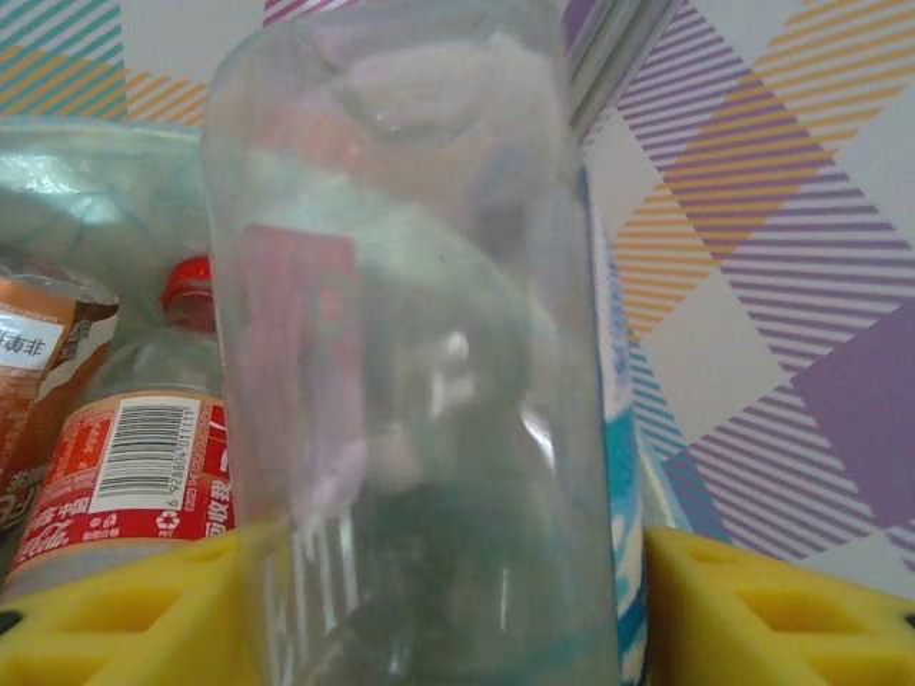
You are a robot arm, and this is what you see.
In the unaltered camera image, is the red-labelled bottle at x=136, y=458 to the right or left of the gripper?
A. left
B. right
A
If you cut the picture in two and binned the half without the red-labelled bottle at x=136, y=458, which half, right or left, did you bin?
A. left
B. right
B
